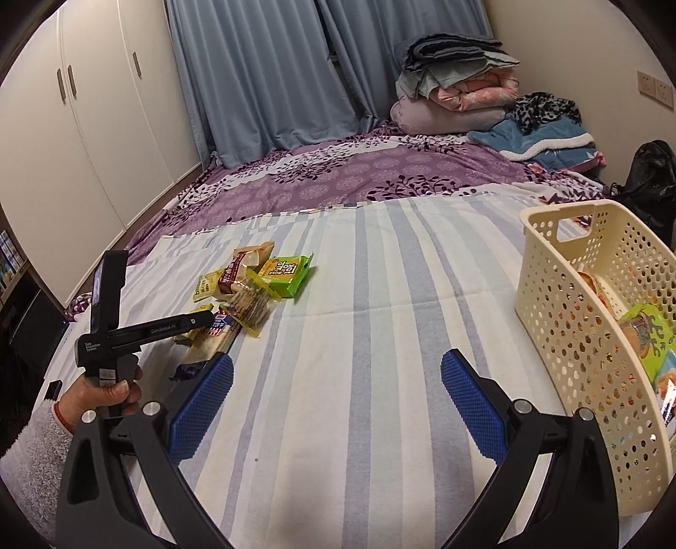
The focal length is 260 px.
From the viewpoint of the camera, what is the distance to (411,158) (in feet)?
2.828

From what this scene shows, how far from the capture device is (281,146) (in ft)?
4.350

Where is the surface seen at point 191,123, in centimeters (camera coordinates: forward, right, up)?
(114.2, -85.1, 90.9)

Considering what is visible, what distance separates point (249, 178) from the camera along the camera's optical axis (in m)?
1.076

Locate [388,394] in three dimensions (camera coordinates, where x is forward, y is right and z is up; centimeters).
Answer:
(20.0, 4.3, -9.7)

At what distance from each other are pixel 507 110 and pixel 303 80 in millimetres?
1026

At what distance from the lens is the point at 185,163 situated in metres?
1.179

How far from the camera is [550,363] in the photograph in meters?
0.160

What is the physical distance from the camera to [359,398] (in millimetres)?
203

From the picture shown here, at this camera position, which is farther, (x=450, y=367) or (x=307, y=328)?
(x=307, y=328)

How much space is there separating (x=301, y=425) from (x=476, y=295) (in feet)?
0.720

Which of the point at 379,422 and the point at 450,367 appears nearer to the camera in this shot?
the point at 450,367

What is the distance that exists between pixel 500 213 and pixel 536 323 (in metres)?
0.280

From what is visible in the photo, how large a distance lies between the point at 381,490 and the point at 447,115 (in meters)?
1.290

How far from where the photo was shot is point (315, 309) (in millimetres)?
300

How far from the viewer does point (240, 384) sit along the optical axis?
23.8 cm

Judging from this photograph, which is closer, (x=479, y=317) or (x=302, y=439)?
(x=302, y=439)
